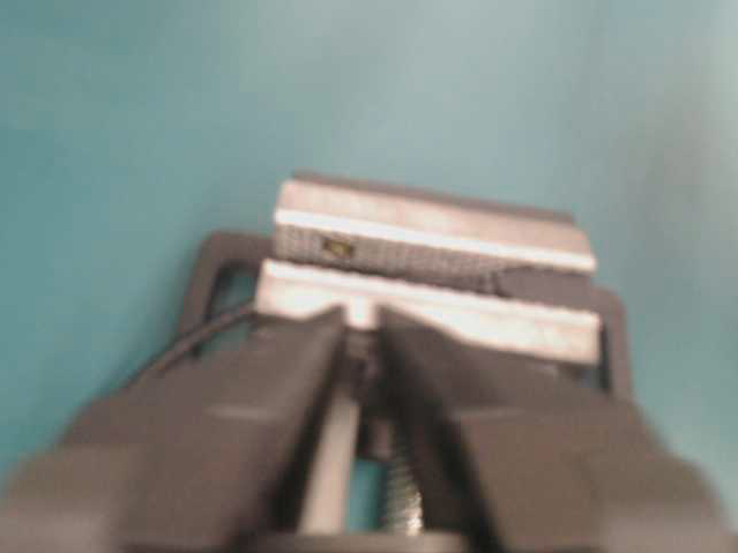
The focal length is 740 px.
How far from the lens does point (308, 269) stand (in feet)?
0.752

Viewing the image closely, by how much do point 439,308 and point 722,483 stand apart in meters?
0.140

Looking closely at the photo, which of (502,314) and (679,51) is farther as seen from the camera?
(679,51)

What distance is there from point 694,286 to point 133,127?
0.833 feet

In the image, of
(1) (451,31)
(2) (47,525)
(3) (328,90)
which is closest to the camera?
(2) (47,525)

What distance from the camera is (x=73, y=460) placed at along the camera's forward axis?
0.090 meters

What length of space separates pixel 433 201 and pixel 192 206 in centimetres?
10.9

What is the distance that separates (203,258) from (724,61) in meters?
0.301

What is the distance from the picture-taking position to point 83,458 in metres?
0.093

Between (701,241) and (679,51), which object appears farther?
(679,51)

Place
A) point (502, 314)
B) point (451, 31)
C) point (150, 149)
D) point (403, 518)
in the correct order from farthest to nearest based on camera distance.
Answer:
point (451, 31)
point (150, 149)
point (502, 314)
point (403, 518)

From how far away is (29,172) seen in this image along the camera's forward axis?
0.305m

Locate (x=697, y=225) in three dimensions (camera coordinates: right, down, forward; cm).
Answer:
(14.8, -2.3, 33.4)

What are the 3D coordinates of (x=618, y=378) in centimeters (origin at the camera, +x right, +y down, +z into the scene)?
(3.8, 1.5, 11.1)

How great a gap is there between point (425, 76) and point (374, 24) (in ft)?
0.142

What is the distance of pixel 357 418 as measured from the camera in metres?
0.236

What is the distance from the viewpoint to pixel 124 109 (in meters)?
0.329

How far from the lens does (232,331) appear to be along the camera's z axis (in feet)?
0.903

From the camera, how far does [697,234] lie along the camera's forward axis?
1.086 ft

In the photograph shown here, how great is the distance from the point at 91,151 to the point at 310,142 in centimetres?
9.5

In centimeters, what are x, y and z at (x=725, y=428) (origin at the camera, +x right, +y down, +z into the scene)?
(4.5, 1.9, 9.3)

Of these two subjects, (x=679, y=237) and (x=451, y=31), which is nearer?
(x=679, y=237)

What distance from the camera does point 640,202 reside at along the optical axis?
337mm
